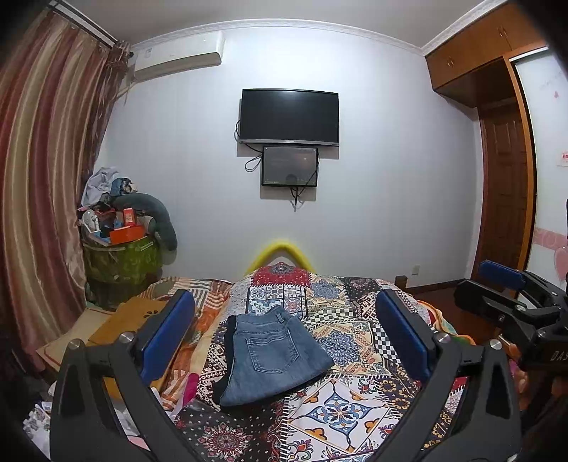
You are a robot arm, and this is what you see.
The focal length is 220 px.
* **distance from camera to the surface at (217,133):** 1.49 meters
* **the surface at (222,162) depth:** 1.54 meters
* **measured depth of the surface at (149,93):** 1.37 meters
